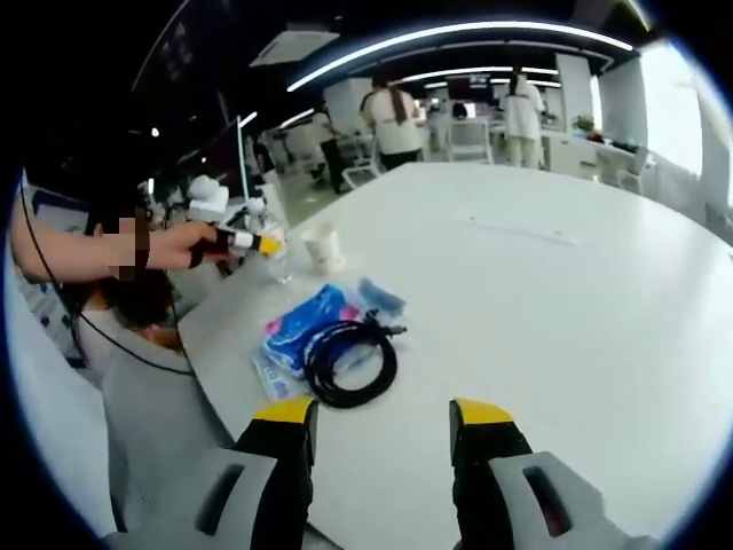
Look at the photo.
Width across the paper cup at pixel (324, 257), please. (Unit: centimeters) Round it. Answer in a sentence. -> The width of the paper cup at pixel (324, 257) is 5 cm.
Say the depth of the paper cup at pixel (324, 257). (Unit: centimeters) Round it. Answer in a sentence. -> The camera sees the paper cup at pixel (324, 257) at a depth of 43 cm.
